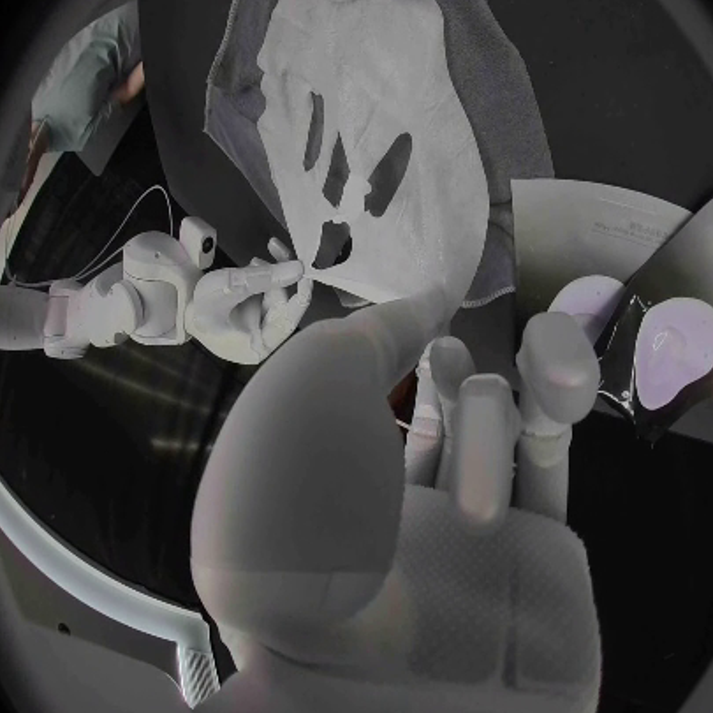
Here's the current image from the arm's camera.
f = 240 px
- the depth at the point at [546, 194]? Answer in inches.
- 3.9 inches
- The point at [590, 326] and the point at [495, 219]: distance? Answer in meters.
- 0.109 meters
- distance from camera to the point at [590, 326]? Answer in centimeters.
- 13.1 centimeters
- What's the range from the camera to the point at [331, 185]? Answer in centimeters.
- 20.2 centimeters
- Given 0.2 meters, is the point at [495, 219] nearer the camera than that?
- Yes
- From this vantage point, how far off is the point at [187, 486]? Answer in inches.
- 38.4 inches
